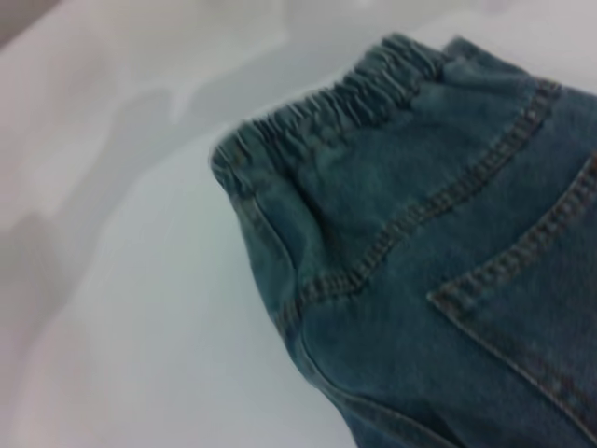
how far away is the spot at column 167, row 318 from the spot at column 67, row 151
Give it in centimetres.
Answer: 22.0 cm
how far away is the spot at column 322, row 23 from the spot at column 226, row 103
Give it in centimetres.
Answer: 9.7 cm
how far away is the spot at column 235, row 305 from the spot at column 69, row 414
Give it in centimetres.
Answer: 12.1 cm
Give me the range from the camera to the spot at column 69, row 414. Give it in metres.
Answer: 0.346 m
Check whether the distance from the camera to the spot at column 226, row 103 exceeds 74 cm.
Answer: No
